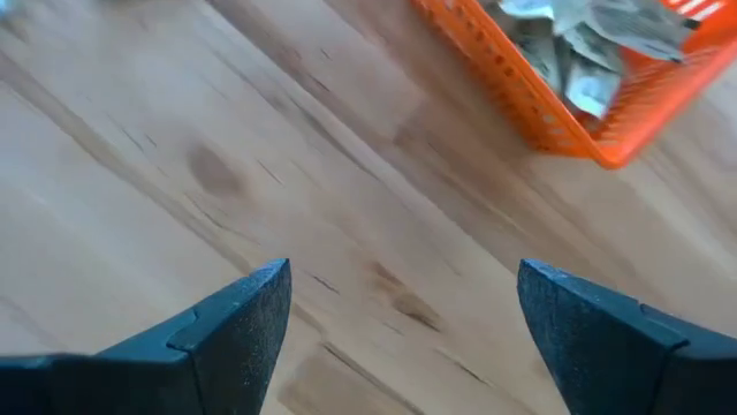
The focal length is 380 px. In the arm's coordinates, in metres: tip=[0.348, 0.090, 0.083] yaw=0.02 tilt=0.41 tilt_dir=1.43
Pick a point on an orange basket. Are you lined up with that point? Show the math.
Orange basket: at (661, 84)
Going straight down, the gripper lands at: (381, 252)
Gap right in the picture ≈ 0.136 m
Gap up in the picture ≈ 0.083 m
Picture right, in the arm's axes = (cos(yaw), sin(yaw)) = (cos(0.02), sin(0.02)) = (1.000, 0.020)
Picture up, in the arm's axes = (-sin(yaw), cos(yaw)) = (-0.020, 1.000)
Move = gap right × picture right + gap up × picture up = 0.136 × (1.000, 0.020) + 0.083 × (-0.020, 1.000) = (0.134, 0.086) m
Target = tip + move = (0.348, 0.090) + (0.134, 0.086) = (0.482, 0.176) m
Length of the move = √(0.134² + 0.086²) = 0.159 m
Lined up (within 0.02 m)? 0.159 ≥ 0.02, so no
